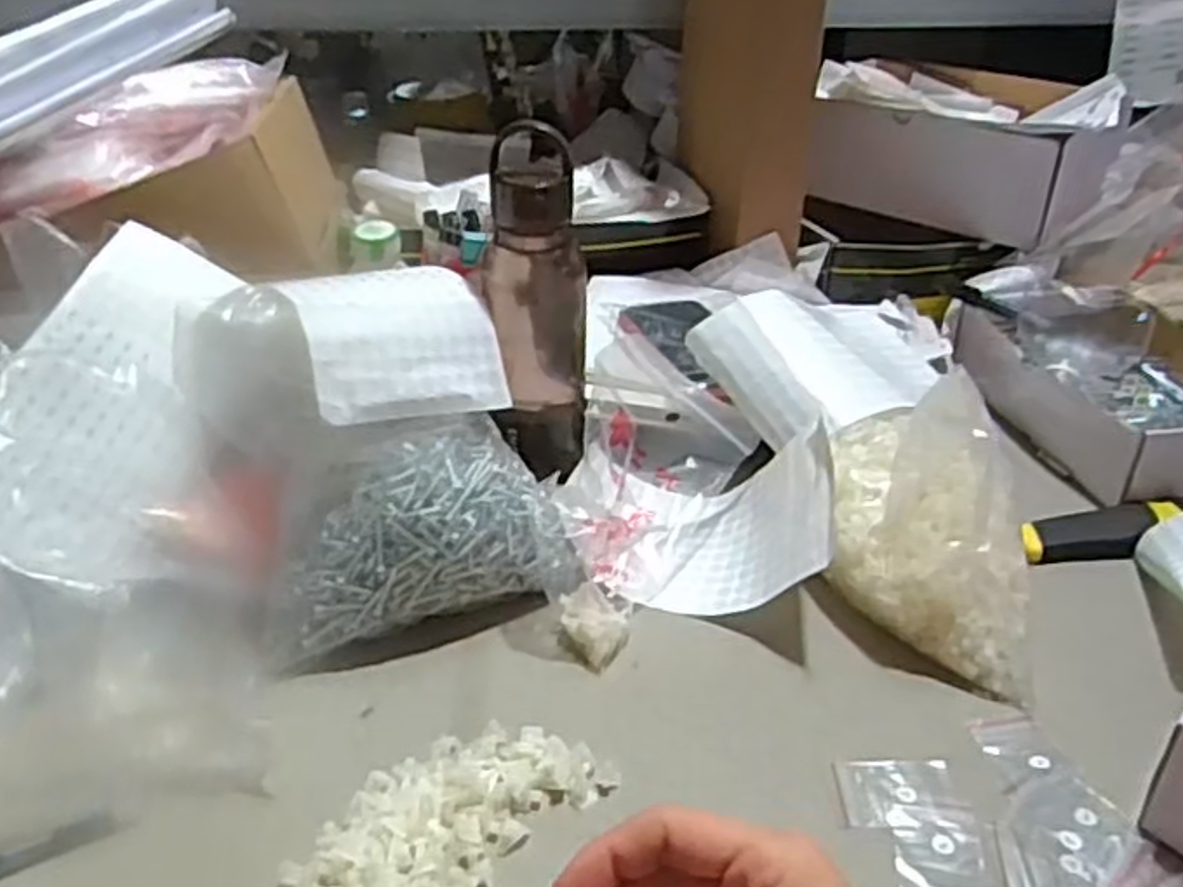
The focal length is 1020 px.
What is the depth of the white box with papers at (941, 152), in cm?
101.0
